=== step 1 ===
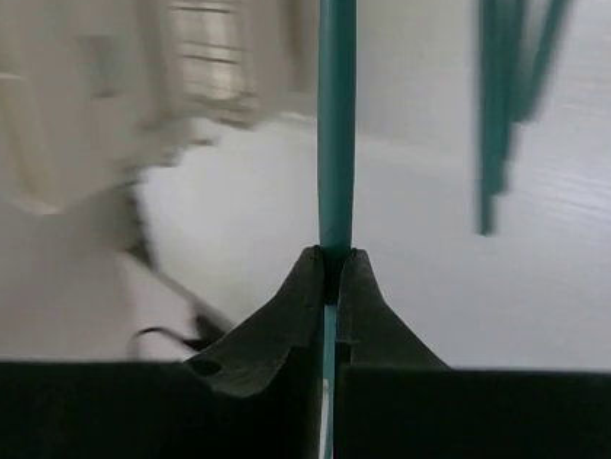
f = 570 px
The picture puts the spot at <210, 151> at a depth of 485 mm.
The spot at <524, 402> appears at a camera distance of 32 mm.
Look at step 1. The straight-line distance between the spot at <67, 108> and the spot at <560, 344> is 268 mm.
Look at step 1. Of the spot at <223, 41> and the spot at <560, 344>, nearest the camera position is the spot at <560, 344>.
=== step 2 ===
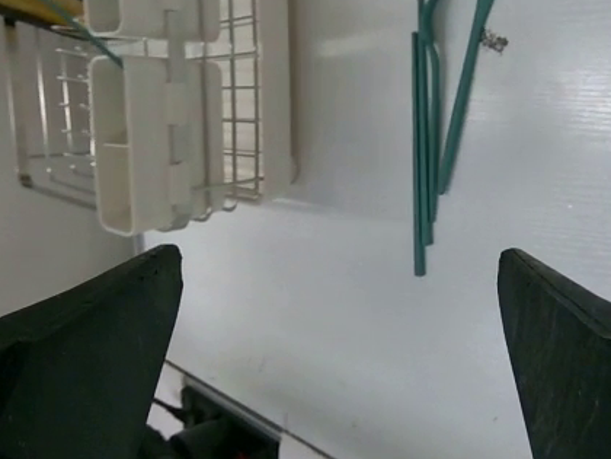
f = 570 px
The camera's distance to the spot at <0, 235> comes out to 800 mm.
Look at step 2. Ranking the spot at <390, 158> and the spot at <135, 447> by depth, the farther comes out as the spot at <390, 158>.
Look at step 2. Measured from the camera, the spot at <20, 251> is 820 mm away.
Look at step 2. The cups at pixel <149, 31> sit 400 mm from the camera.
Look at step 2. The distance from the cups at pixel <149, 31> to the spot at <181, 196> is 120 mm.
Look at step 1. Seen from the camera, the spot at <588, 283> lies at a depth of 261 mm.
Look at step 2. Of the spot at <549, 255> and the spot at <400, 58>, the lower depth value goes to the spot at <549, 255>.
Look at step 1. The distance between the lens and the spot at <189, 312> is 658 mm.
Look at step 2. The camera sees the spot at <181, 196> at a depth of 438 mm.
